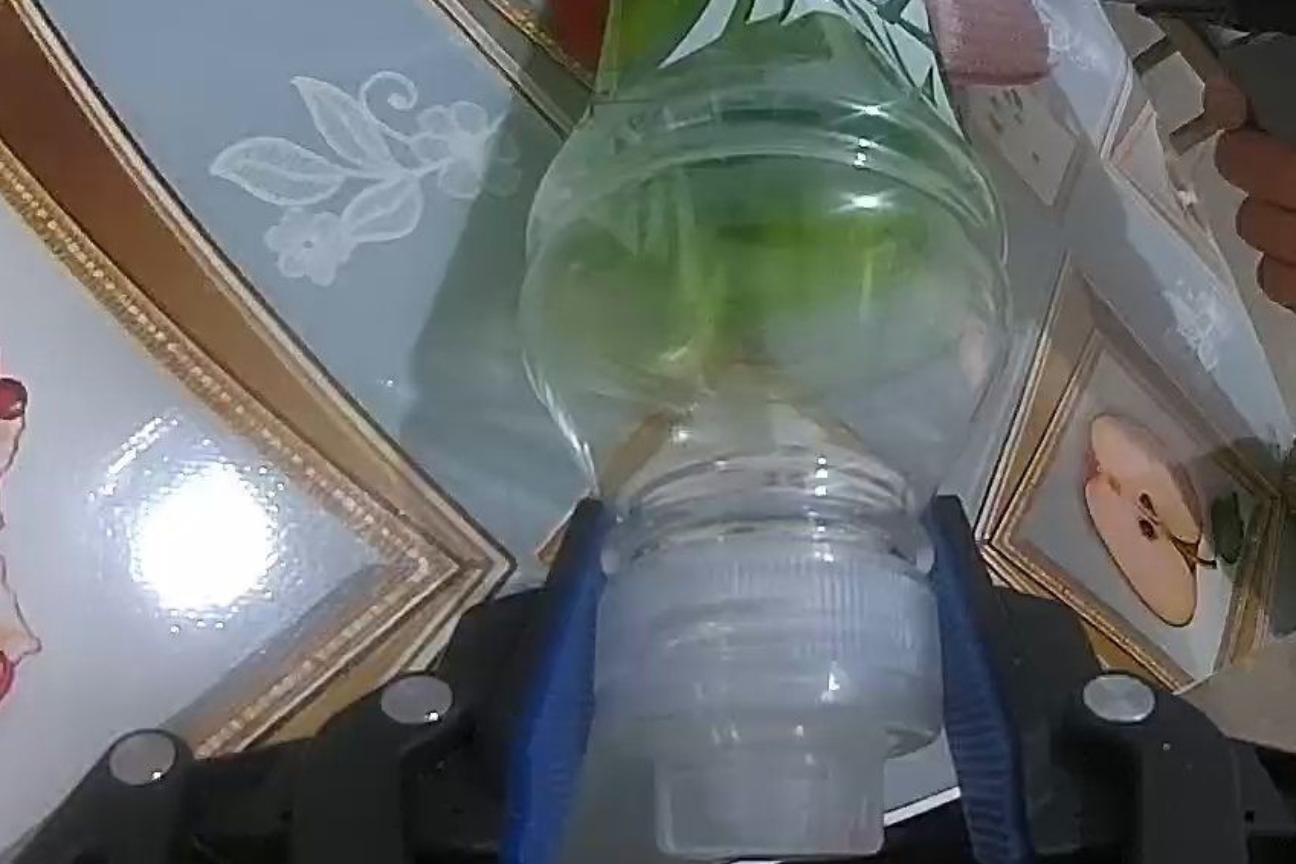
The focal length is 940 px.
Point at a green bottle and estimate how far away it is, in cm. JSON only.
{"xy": [762, 298], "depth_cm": 10.7}
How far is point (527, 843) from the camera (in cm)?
6.5
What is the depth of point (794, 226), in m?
0.108
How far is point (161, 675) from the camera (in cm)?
9.4
